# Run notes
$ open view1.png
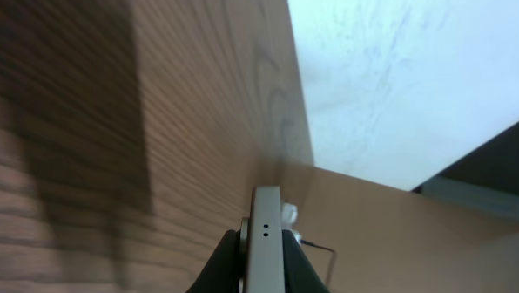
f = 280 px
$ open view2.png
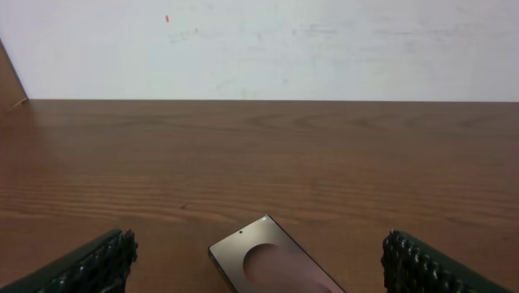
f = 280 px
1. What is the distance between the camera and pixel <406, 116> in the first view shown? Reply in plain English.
The photo places pixel <406, 116> in the first view shown at a depth of 53.8 cm.
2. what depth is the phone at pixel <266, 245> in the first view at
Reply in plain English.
Seen from the camera, the phone at pixel <266, 245> in the first view lies at a depth of 7.8 cm.
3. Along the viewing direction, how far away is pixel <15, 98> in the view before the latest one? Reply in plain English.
The camera is separated from pixel <15, 98> in the view before the latest one by 10.7 cm.
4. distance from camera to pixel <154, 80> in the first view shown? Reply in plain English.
Along the camera's viewing axis, pixel <154, 80> in the first view shown is 17.4 cm out.
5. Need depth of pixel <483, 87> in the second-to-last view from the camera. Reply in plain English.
The z-distance from the camera to pixel <483, 87> in the second-to-last view is 39.2 cm.
